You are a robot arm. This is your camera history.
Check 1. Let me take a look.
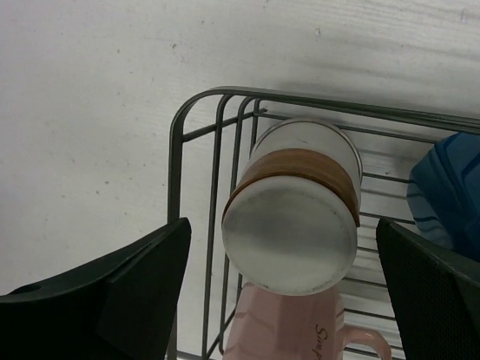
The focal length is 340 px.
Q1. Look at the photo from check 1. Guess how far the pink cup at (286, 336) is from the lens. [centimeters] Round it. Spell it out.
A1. Twenty centimetres

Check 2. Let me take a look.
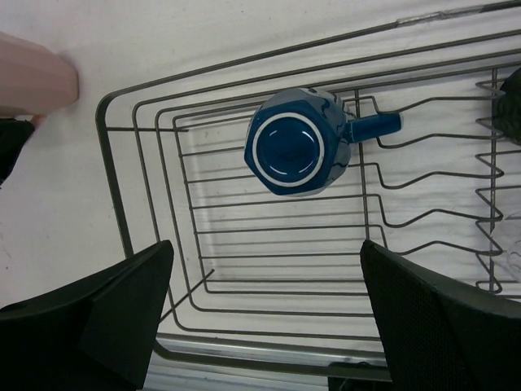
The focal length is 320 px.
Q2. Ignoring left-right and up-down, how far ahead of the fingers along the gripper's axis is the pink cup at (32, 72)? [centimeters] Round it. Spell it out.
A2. Twenty-three centimetres

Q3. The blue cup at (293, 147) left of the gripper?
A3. No

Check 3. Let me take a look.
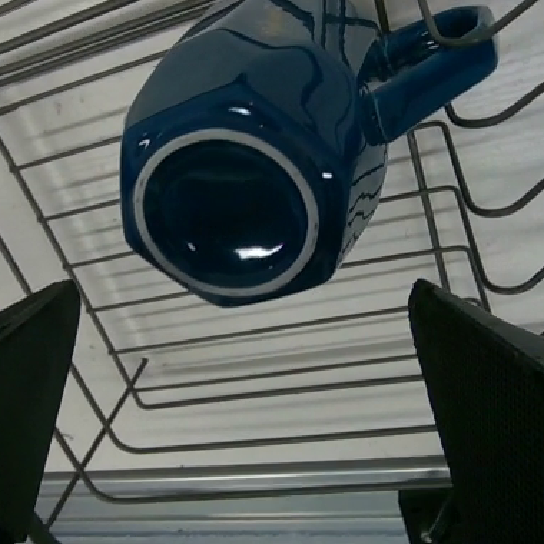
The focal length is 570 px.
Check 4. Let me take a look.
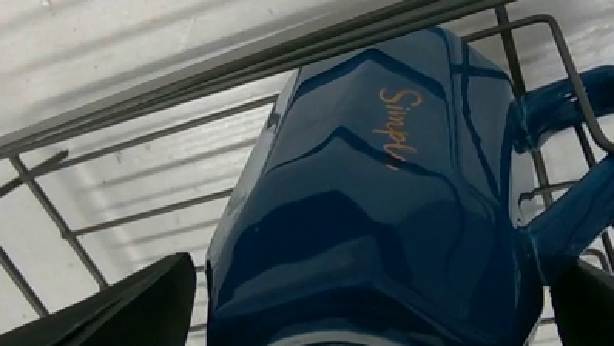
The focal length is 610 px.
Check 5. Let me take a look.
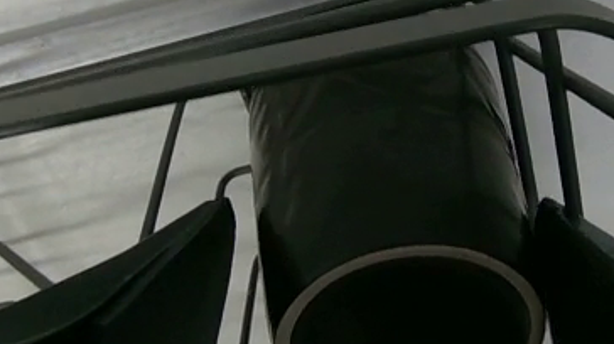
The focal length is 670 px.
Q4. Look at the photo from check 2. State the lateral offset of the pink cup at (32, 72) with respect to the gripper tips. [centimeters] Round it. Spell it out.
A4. Twenty-four centimetres to the left

